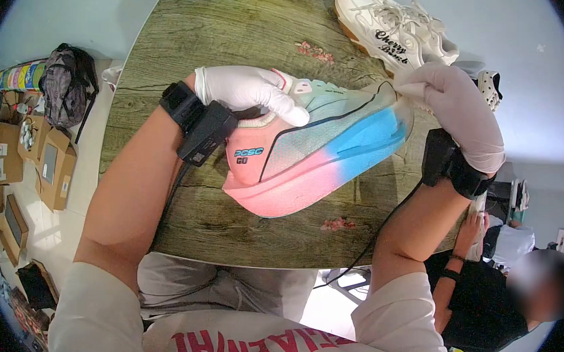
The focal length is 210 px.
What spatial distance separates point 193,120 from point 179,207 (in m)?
0.13

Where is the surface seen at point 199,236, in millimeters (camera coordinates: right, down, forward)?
(-116, 87, 269)

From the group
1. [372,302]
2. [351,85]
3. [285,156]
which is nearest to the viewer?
[285,156]

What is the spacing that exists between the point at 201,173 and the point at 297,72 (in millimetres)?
206

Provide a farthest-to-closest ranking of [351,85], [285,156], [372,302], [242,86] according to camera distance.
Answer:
1. [351,85]
2. [372,302]
3. [285,156]
4. [242,86]

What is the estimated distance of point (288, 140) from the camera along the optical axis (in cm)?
21.1

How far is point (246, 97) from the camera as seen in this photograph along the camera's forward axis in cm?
19.1

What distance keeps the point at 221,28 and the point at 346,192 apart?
0.33 m

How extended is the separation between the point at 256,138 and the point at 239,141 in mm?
19

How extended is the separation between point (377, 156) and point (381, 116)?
0.05m

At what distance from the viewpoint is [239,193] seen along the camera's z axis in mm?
227

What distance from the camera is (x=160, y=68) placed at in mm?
232

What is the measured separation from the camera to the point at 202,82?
0.19 m

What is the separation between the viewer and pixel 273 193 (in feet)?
0.71

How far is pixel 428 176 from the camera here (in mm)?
213

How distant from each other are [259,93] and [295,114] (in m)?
0.04

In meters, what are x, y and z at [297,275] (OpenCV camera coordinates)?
(0.033, 0.213, 0.405)

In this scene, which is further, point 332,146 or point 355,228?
point 355,228

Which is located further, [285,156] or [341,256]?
[341,256]

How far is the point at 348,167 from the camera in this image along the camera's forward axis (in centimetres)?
21.8

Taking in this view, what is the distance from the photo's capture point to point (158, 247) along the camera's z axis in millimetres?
253

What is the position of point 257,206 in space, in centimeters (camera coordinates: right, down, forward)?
(-2.6, 3.2, 22.0)

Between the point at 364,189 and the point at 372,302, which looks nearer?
the point at 372,302
